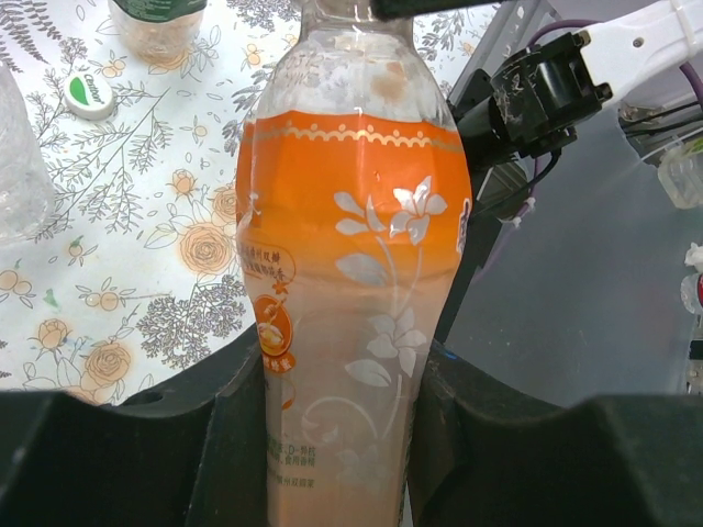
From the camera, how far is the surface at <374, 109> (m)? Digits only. 0.081
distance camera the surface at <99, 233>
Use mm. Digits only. 304
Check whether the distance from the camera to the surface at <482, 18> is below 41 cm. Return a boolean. False
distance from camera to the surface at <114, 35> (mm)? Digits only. 332
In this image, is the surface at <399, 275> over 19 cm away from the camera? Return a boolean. False
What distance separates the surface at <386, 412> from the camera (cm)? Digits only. 9.5
